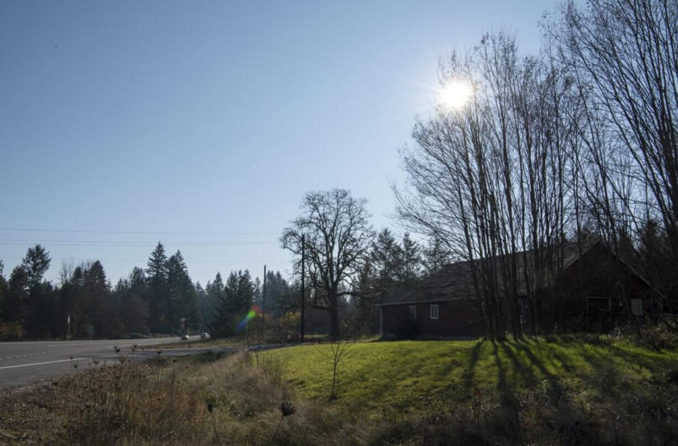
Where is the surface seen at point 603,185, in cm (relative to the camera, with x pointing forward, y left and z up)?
(1443, -727, 103)

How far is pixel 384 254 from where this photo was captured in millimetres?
32125

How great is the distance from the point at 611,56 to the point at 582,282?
9654 millimetres

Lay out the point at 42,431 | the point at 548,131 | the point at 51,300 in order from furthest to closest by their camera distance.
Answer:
the point at 51,300
the point at 548,131
the point at 42,431

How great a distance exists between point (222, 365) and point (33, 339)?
1850 inches

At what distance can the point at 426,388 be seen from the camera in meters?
9.84

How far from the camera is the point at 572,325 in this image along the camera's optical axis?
19375 mm

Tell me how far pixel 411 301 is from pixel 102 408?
1278 inches

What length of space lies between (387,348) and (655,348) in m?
7.59

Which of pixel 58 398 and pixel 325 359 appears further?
pixel 325 359

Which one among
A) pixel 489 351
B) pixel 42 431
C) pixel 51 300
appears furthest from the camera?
pixel 51 300

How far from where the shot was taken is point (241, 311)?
62094 millimetres

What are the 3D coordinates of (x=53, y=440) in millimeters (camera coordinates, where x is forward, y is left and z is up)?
(7188, 3911, -2985)

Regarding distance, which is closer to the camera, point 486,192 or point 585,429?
point 585,429

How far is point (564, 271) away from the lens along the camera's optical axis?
19.4 m

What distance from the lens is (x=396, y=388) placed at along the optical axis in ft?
33.8

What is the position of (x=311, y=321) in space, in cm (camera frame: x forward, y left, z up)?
(5778, 308, -1089)

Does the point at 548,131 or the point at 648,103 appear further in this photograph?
the point at 548,131

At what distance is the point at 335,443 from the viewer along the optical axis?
7312mm

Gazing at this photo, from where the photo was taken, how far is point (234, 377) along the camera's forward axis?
12852 mm

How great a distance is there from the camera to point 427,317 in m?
36.7

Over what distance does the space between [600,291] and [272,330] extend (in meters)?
31.8

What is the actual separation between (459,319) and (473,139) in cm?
1930
